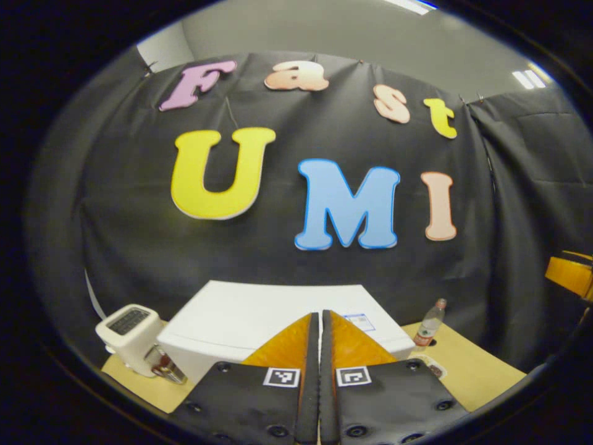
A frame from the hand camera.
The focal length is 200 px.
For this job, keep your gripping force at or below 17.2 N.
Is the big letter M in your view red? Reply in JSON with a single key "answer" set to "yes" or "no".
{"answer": "no"}
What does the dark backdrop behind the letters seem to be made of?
It seems to be made of black fabric.
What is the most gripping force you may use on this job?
17.2 N
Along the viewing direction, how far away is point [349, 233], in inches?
The camera is 24.3 inches from point [349, 233].
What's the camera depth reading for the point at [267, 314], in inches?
Close to 13.8 inches.
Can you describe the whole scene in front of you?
I see a wide, round fisheye view of a black backdrop with colourful letters spelling 'Fast UMI'. Below it is a light wooden surface holding a large white boxy object, a smaller white item on the left and a bottle on the right. My closed gripper fingers, with orange parts and square black-and-white markers, are at the bottom of the view.
